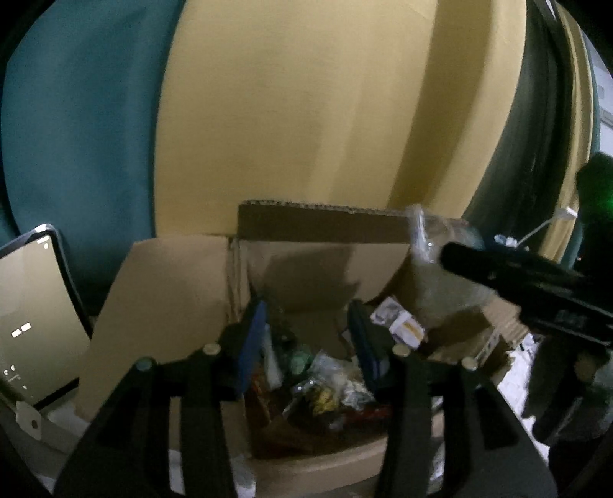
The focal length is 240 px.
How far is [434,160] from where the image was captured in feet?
0.898

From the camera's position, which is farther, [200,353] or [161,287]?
[161,287]

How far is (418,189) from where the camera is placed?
0.308 metres

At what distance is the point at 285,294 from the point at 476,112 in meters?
0.359

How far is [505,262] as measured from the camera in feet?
0.289

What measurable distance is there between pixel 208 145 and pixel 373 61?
8.41 inches

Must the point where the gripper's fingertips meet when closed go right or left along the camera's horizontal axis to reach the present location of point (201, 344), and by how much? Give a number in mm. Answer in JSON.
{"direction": "left", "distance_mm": 68}

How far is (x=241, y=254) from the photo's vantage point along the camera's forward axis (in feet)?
0.889

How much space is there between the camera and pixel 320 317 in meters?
0.339

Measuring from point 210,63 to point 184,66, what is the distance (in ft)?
0.075

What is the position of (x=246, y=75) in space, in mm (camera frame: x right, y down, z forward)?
(-48, -144, 153)

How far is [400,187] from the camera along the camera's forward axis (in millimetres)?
336

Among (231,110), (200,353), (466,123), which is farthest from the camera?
(466,123)

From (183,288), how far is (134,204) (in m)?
0.150

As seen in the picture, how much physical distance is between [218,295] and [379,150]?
10.80 inches

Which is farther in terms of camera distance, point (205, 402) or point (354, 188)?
point (354, 188)

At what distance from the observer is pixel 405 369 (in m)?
0.064

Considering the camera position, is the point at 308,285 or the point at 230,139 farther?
the point at 308,285

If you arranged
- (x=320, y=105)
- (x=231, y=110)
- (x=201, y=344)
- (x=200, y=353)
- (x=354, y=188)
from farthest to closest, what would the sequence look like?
(x=354, y=188) → (x=320, y=105) → (x=231, y=110) → (x=201, y=344) → (x=200, y=353)

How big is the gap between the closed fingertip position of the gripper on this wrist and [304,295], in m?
0.200

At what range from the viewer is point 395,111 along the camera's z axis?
0.267m

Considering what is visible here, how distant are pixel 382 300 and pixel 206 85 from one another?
1.283ft

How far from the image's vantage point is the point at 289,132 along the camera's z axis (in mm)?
198

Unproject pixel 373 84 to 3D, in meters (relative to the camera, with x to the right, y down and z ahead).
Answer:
(0.085, -0.201, 0.231)

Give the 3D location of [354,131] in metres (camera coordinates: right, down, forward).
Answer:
(0.064, -0.149, 0.270)

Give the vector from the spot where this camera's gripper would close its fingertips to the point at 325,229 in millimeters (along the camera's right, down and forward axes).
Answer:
(21, -54, 109)

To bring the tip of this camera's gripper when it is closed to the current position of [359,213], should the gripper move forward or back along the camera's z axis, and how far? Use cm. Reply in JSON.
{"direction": "forward", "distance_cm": 6.5}
